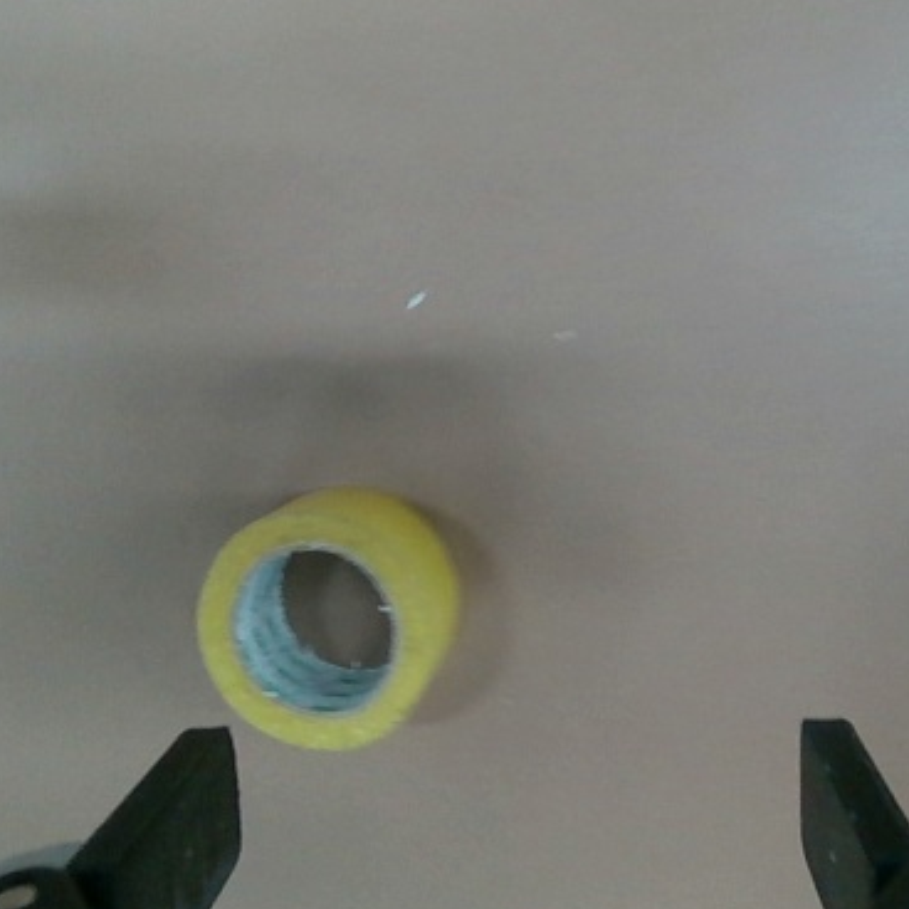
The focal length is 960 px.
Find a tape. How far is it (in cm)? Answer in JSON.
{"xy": [312, 702], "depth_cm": 42.0}
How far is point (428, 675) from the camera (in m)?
0.417
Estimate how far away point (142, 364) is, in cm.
45.2
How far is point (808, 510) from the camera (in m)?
0.426
